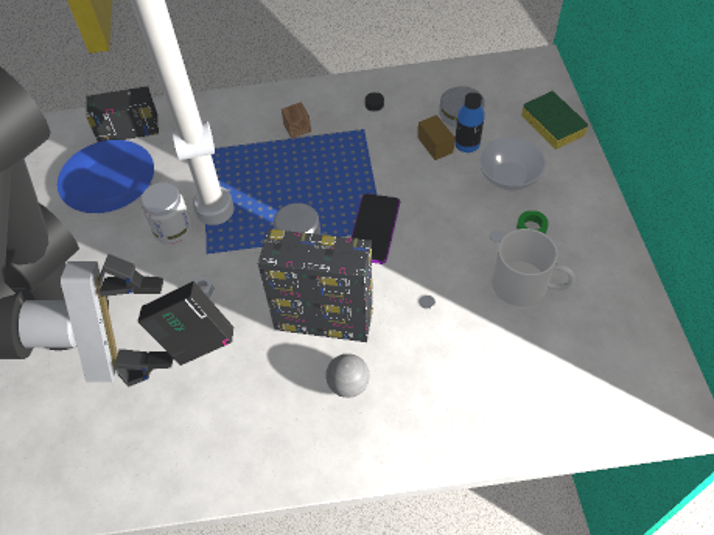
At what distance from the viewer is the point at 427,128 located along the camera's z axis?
1389mm

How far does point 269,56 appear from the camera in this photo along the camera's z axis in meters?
2.769

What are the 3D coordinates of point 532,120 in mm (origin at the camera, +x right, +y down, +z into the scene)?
(334, -280, 1426)

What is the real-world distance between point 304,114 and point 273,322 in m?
0.453

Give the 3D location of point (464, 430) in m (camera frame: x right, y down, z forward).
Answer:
(0.159, 0.242, 1.094)

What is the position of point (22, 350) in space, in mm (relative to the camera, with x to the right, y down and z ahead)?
(-383, 95, 828)

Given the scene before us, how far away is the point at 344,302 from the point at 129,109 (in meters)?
0.626

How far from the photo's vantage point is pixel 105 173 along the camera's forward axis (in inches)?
55.25

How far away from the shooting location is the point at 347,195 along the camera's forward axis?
135.7 centimetres

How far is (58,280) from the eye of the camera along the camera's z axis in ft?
3.640

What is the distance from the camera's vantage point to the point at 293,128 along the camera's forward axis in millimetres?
1423

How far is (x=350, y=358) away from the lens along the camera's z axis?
109.6 cm

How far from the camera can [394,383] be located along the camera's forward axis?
1140 millimetres

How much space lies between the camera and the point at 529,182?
4.283 ft
